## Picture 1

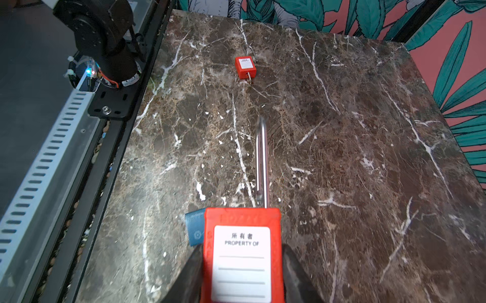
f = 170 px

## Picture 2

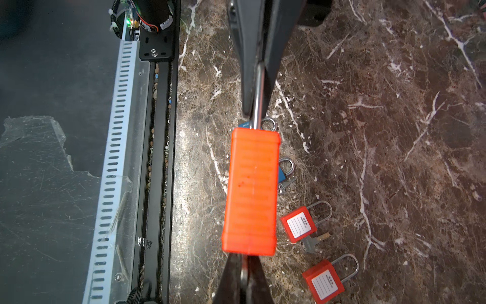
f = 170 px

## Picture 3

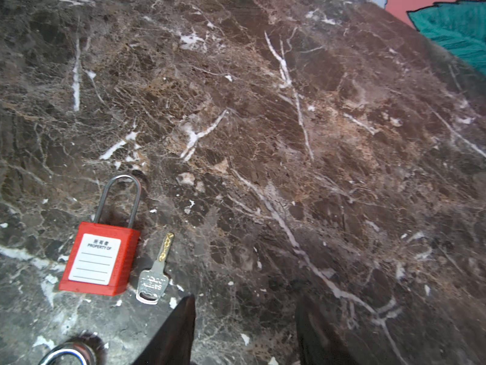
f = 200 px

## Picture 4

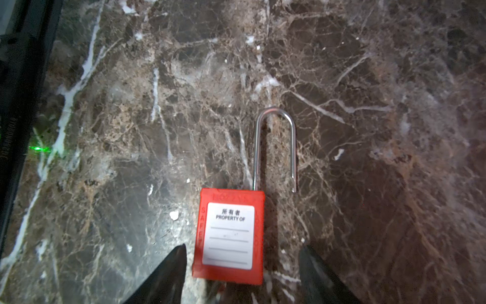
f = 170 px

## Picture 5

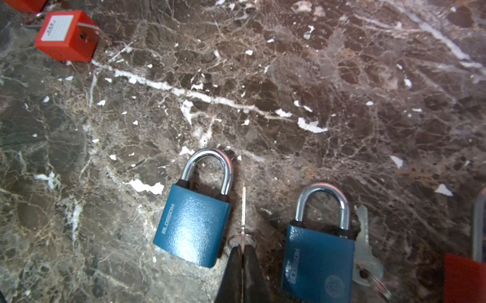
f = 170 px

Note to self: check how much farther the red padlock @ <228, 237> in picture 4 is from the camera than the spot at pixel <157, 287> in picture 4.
0.030 metres.
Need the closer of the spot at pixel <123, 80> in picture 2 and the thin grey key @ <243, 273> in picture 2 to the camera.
The thin grey key @ <243, 273> in picture 2.
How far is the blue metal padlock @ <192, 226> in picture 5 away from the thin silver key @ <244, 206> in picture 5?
0.036 metres.
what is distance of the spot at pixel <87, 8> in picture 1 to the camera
0.225 metres.
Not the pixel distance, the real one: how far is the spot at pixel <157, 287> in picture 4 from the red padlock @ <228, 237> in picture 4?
0.040 metres.
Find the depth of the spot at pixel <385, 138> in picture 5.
0.116 metres.
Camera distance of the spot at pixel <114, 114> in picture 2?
0.337 metres.
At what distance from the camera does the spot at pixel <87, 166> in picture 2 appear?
0.312 metres.
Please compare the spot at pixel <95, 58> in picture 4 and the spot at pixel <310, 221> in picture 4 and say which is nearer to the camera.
The spot at pixel <310, 221> in picture 4.
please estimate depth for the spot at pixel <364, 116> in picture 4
0.124 metres.
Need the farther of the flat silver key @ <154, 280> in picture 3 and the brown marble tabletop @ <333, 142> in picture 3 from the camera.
The brown marble tabletop.
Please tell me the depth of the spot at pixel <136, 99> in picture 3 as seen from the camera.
0.214 metres.
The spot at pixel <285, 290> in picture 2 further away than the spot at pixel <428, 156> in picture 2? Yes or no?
No.
